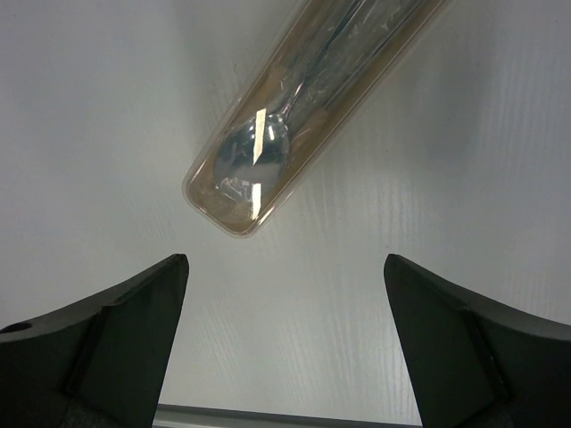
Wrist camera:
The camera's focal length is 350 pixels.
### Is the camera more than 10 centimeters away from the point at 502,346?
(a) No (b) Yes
a

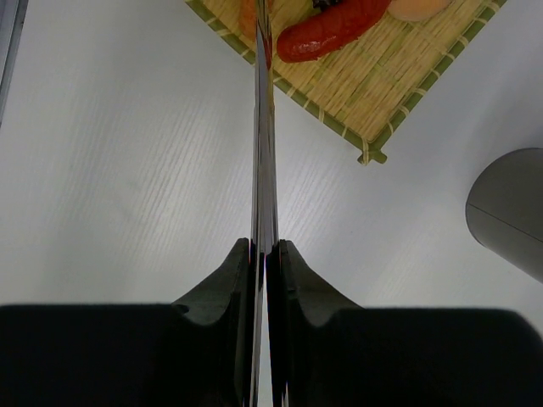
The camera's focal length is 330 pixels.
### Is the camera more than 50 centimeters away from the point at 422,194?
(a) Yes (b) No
b

